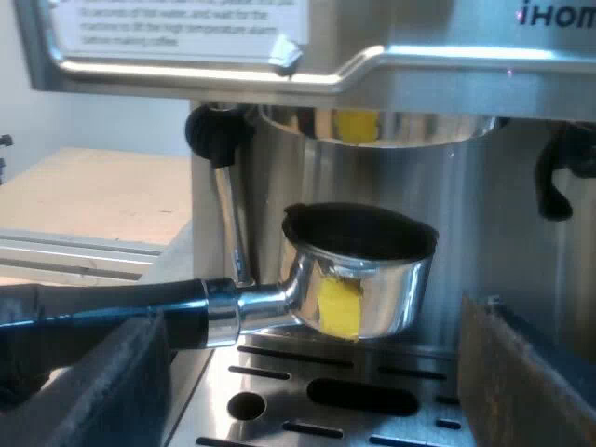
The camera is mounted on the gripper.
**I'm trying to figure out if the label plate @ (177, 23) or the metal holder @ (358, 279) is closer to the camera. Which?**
label plate

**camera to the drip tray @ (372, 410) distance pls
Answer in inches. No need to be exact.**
11

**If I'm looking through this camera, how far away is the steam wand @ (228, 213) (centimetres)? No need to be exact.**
30

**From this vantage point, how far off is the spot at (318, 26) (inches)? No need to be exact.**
6

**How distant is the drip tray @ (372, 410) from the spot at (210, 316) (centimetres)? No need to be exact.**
11

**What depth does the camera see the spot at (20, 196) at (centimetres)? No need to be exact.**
62

